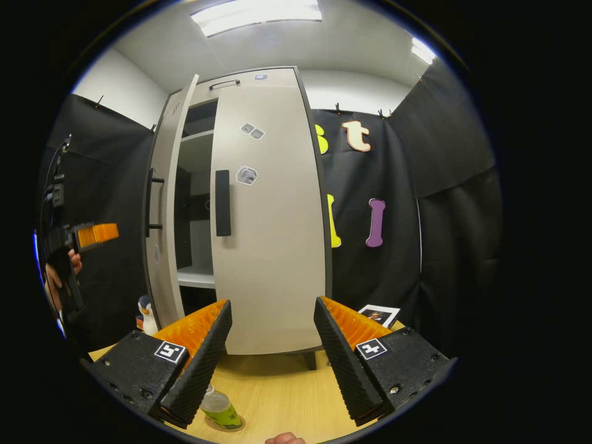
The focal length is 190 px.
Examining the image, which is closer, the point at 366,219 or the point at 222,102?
the point at 222,102

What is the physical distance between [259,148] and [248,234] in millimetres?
223

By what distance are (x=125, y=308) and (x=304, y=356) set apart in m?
0.842

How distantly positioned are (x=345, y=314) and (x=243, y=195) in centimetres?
32.5

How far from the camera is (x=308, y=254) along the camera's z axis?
15.14 inches

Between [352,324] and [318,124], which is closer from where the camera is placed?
[352,324]

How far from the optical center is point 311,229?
15.48 inches

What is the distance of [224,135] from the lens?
37.9 cm

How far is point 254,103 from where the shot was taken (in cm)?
40.2

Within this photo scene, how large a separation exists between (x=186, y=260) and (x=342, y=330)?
0.781 m

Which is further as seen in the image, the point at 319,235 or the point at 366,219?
the point at 366,219

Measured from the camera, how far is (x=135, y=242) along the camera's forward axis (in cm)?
57.9

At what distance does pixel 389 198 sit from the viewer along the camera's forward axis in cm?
96.8

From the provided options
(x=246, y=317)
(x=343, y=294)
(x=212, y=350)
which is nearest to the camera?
(x=212, y=350)

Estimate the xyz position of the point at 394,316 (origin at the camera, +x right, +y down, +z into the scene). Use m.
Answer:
(0.333, 0.321, 0.448)

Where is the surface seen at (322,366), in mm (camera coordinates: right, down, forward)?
(107, 472, 373)

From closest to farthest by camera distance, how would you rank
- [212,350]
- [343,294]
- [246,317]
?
[212,350], [246,317], [343,294]

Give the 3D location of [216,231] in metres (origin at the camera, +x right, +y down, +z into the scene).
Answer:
(-0.151, 0.019, 0.337)

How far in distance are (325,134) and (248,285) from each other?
99.5cm

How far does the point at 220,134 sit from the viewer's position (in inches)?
14.85

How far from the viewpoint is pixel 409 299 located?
0.930 m

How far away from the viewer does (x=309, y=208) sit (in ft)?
1.307

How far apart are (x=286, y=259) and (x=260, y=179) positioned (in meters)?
0.199
